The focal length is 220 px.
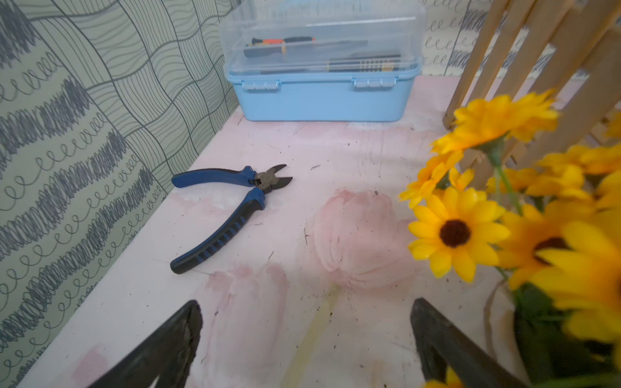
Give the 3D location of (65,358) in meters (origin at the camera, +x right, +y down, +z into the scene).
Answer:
(-0.197, 0.130, 0.178)

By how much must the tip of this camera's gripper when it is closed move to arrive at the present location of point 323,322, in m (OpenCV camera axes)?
(0.013, 0.050, 0.080)

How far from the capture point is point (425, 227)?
0.10 m

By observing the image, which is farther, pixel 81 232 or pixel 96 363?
pixel 81 232

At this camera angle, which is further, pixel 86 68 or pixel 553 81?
pixel 86 68

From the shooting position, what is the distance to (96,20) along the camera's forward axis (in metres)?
0.22

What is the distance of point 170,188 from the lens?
1.106ft

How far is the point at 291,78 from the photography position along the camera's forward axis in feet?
0.95

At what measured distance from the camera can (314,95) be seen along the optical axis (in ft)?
1.00

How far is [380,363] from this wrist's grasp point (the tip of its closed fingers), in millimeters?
105

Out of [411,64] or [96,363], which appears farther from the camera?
[411,64]

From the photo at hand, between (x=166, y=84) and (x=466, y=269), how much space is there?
38.1 centimetres

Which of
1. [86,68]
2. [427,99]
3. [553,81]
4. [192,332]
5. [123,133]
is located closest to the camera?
[192,332]

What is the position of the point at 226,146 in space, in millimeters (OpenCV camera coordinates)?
(-119, -59, 324)

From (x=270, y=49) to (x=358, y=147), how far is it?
0.579ft

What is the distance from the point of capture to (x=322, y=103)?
31.2 cm

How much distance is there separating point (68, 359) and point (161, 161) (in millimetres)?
219

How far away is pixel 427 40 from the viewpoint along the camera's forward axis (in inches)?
15.48

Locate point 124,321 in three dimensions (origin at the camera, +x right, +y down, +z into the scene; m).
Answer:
(-0.159, 0.109, 0.190)

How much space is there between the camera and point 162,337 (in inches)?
2.84

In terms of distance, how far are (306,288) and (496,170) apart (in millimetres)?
157

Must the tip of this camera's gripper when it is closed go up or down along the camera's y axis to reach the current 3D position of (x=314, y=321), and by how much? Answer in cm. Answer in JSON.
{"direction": "down", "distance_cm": 5.0}

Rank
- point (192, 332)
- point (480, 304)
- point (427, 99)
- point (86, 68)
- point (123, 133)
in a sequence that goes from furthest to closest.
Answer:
point (427, 99), point (123, 133), point (86, 68), point (480, 304), point (192, 332)

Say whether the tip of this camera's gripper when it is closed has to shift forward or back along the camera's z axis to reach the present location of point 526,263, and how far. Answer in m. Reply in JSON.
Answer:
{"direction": "back", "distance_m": 0.017}

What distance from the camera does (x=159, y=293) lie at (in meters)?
0.20

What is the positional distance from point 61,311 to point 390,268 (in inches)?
13.34

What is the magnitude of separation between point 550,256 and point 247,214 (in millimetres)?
218
